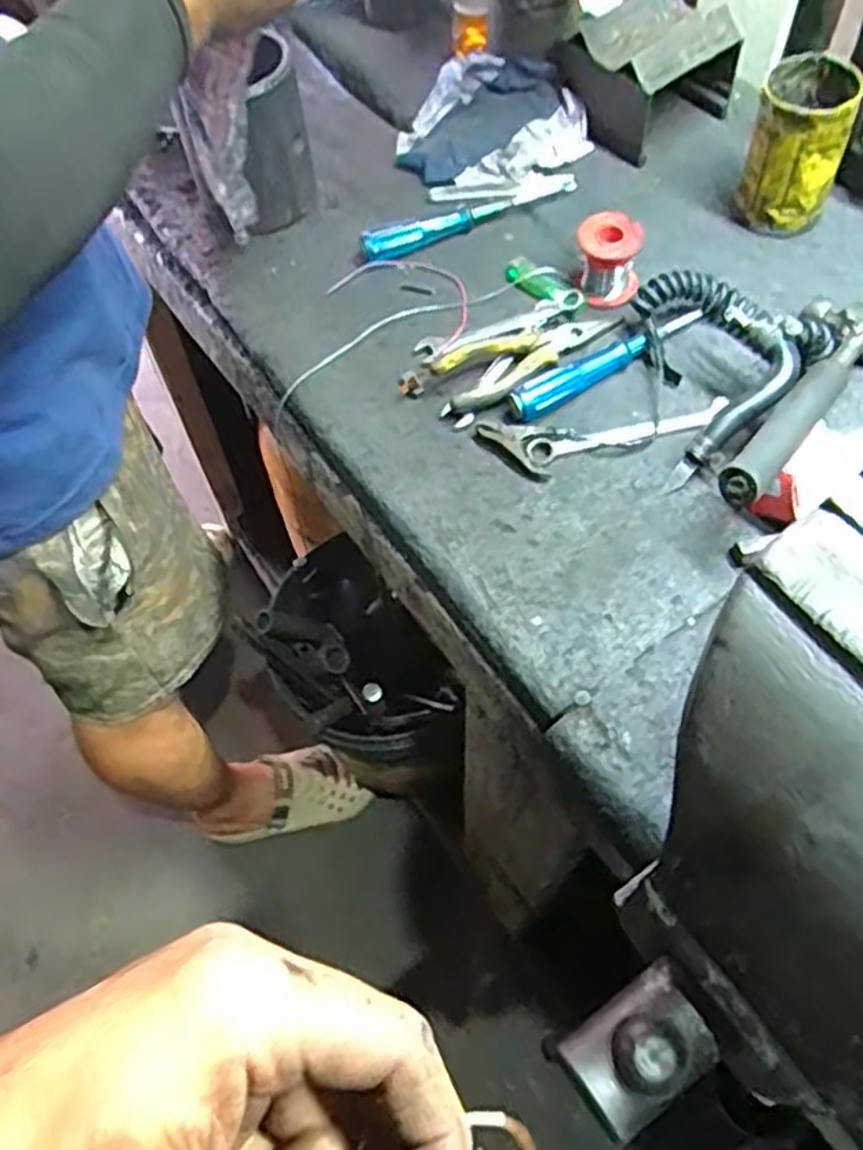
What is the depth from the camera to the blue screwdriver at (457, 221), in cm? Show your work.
Opposite edges: (358, 254), (575, 182)
Real span across the view ≈ 20.8 cm
Span in pixels = √((575 − 358)² + (254 − 182)²) = 229 px
Focal length ≈ 820 px
Distance from the camera = focal length × real span / span in pixels = 820 × 20.8 / 229 = 74.5 cm
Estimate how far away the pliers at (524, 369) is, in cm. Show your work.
Opposite edges: (452, 416), (600, 320)
Real span across the view ≈ 14.0 cm
Span in pixels = √((600 − 452)² + (416 − 320)²) = 176 px
Distance from the camera = focal length × real span / span in pixels = 820 × 14.0 / 176 = 65.2 cm
